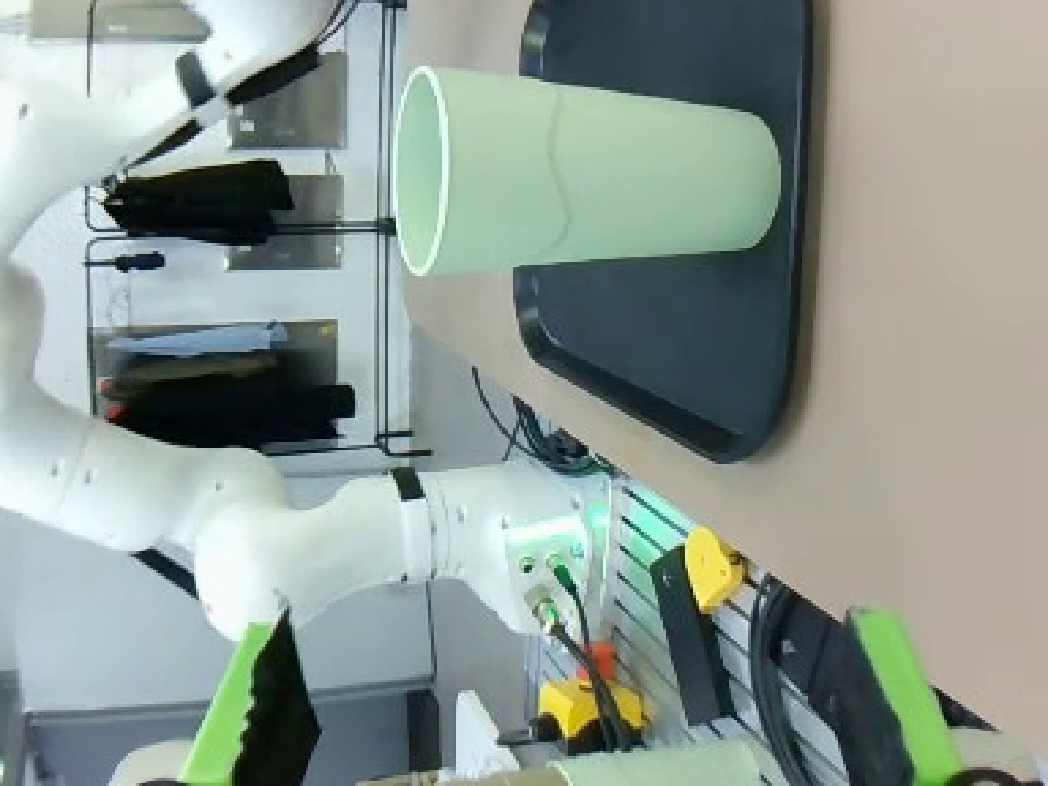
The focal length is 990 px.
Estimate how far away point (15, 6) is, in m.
3.534
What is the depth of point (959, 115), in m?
0.329
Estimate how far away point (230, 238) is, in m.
3.810
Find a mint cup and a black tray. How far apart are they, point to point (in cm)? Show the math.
Mint cup: at (519, 173), depth ~ 37.4 cm
Black tray: at (700, 12), depth ~ 48.3 cm
Gap across the image ~ 13.8 cm
Depth gap = 48.3 - 37.4 = 10.9 cm
Straight-line distance = sqrt(gap across the image**2 + depth gap**2) = sqrt(13.8**2 + 10.9**2) = 17.6 cm
